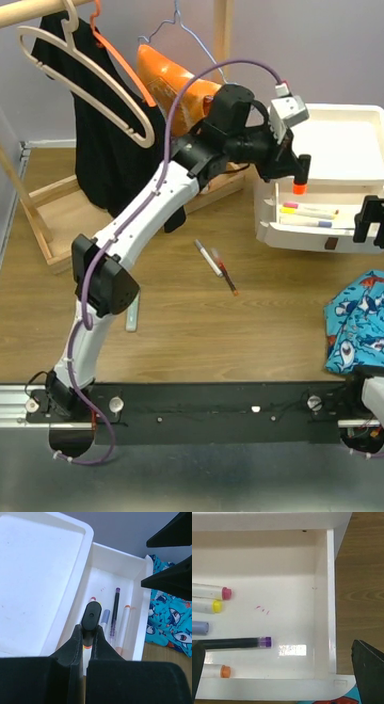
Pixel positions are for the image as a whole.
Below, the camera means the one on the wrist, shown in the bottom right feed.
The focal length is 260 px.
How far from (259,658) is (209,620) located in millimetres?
60

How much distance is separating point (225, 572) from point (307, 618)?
0.095 metres

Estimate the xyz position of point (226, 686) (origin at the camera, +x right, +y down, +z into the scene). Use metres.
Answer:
(-0.040, 0.051, 0.168)

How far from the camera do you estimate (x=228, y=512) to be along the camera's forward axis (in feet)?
0.609

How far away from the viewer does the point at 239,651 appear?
238mm

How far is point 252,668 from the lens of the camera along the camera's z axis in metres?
0.233

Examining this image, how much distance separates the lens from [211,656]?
0.235 meters

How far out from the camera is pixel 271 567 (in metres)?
0.267

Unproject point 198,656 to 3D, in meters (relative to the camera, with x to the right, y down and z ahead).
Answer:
(-0.048, 0.026, 0.139)

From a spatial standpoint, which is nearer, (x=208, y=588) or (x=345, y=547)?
(x=208, y=588)

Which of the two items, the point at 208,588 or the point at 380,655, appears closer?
the point at 380,655

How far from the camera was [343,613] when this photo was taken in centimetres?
42.7

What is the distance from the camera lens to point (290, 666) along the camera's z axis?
0.772 feet

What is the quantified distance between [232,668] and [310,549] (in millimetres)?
144

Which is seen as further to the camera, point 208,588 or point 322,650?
point 208,588

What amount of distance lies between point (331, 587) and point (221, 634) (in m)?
0.114

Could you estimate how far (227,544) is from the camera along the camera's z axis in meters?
0.273
